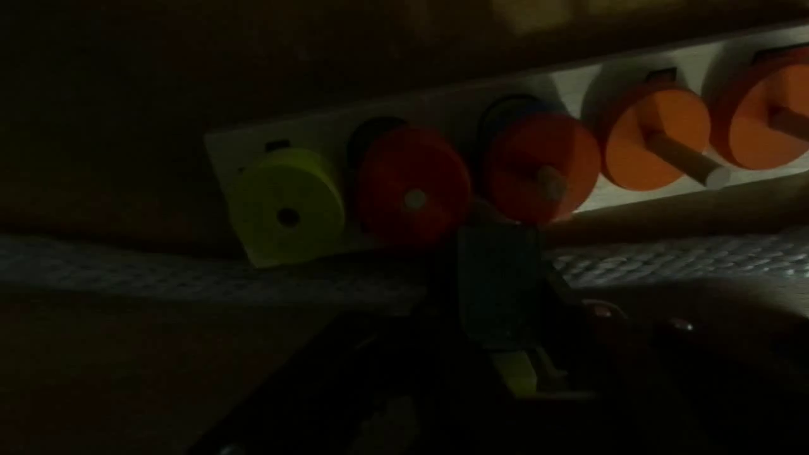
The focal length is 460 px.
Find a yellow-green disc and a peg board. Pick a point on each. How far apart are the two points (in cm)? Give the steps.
Yellow-green disc: at (288, 205), depth ~ 14.6 cm
Peg board: at (584, 88), depth ~ 15.5 cm
Gap across the image ~ 10.4 cm
Depth gap = 15.5 - 14.6 = 0.9 cm
Straight-line distance = sqrt(gap across the image**2 + depth gap**2) = sqrt(10.4**2 + 0.9**2) = 10.4 cm
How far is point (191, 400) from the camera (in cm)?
22.5
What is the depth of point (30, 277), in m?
0.172
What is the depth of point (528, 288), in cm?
14.9
